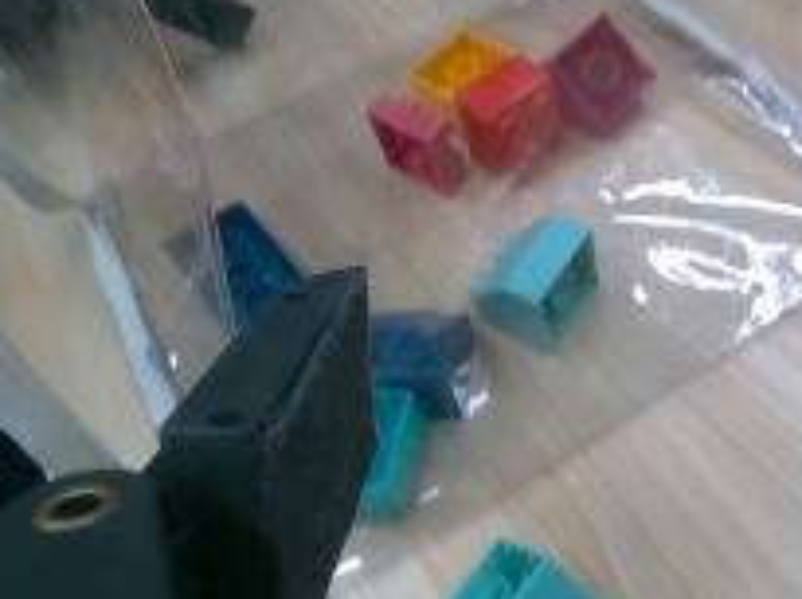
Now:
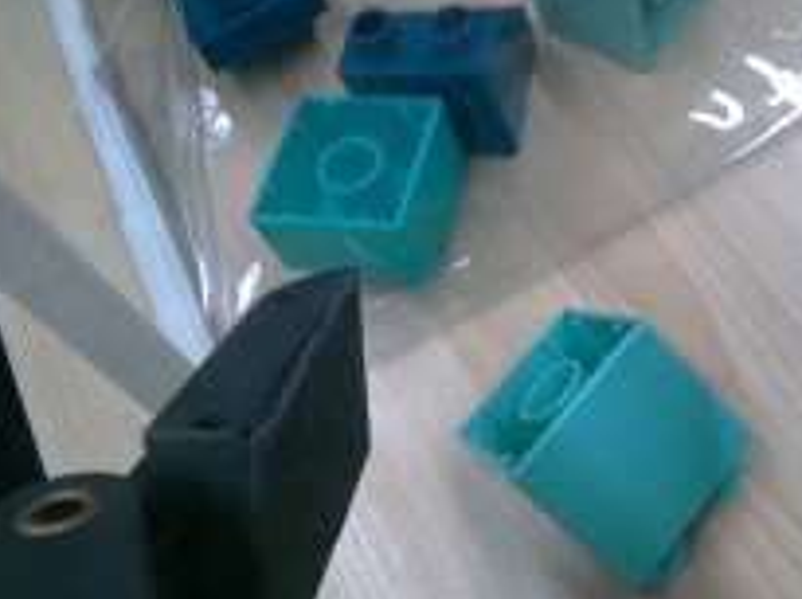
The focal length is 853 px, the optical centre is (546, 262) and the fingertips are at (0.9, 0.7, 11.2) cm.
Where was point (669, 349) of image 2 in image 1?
[565, 574]
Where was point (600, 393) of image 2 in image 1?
out of view
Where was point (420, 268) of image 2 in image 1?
[397, 509]
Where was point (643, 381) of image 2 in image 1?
[549, 597]
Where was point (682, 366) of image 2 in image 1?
[574, 585]
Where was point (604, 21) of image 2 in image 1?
[523, 322]
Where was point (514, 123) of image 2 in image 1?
[461, 397]
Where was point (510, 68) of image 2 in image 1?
[458, 355]
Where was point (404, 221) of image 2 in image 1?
[389, 481]
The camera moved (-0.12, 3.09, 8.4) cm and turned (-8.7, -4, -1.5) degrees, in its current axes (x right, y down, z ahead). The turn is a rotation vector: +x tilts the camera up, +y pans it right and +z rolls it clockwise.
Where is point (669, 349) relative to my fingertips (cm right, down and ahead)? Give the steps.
Match in image 1: (565, 574)
Lens distortion: small
With the camera's turn undone = (565, 574) rotated by (8.7, 4, 1.5) degrees = (617, 436)
Disparity in y = 436 − 349 = 87 px
Pixels from centre = 436 − 262 = 174 px
Depth = (focal length × move down − pixels from centre × move ahead) ÷ disparity = (853 × 3.09 − 174 × 8.4) ÷ 87 = (2635.77 − 1461.6) ÷ 87 = 1174.17 ÷ 87 = 13.5 cm
Right of the camera = (x − centre x) × depth ÷ focal length = (669 − 546) × 13.5 ÷ 853 = 1.9 cm
Down from the camera = (y − centre y) × depth ÷ focal length = (349 − 262) × 13.5 ÷ 853 = 1.4 cm
From the fingertips = (right, down, depth) − fingertips = (1.9, 1.4, 13.5) − (0.9, 0.7, 11.2) = (1.0, 0.7, 2.3) cm
Would the fingertips close on that exact spot? no
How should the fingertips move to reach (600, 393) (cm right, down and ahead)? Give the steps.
Match in image 1: out of view, so can't triangulate
Estimated depth ≈ 12.7 cm
Right of the camera = (x − centre x) × depth ÷ focal length = (600 − 546) × 12.7 ÷ 853 = 0.8 cm
Down from the camera = (y − centre y) × depth ÷ focal length = (393 − 262) × 12.7 ÷ 853 = 2.0 cm
From the fingertips = (right, down, depth) − fingertips = (0.8, 2.0, 12.7) − (0.9, 0.7, 11.2) = (-0.1, 1.3, 1.5) cm
Would the fingertips close on that exact spot? maybe
